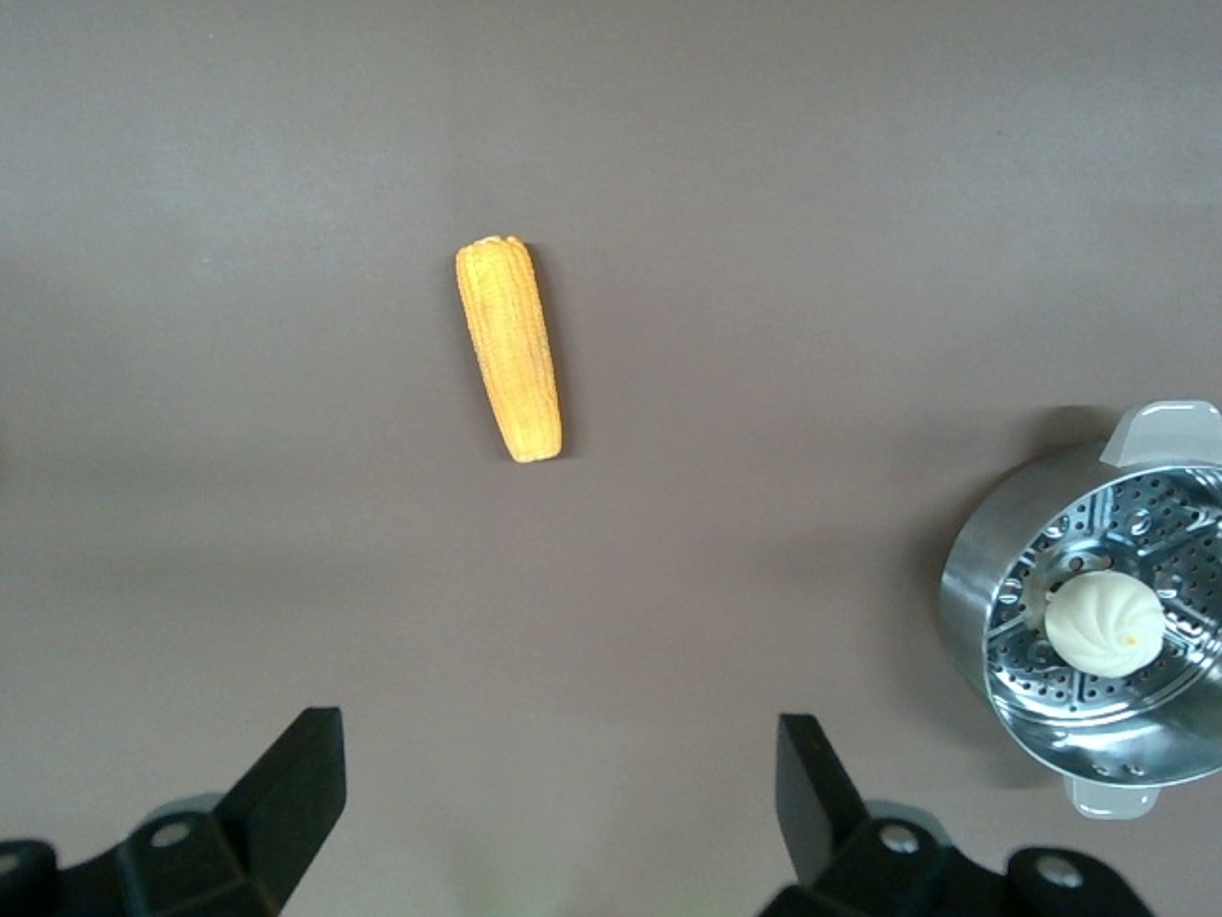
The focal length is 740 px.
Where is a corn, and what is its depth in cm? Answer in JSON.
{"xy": [499, 287], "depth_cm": 48.5}
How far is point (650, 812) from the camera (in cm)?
62.9
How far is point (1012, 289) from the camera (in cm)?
51.9
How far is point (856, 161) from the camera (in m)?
0.501
